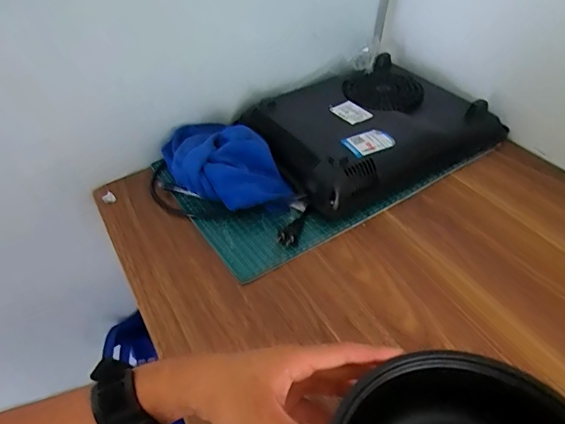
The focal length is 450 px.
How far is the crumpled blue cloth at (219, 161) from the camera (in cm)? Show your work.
Opposite edges: (162, 147), (292, 197)
Real size: about 19.7 cm
Size in pixels = sqrt((292 - 162)^2 + (197 - 147)^2) = 139 px
Distance from the camera = focal length * real size / size in pixels = 450 * 19.7 / 139 = 63.8 cm
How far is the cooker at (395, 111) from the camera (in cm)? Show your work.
Opposite edges: (301, 193), (484, 106)
Real size: about 31.6 cm
Size in pixels = sqrt((484 - 301)^2 + (193 - 106)^2) = 203 px
Distance from the camera = focal length * real size / size in pixels = 450 * 31.6 / 203 = 70.0 cm
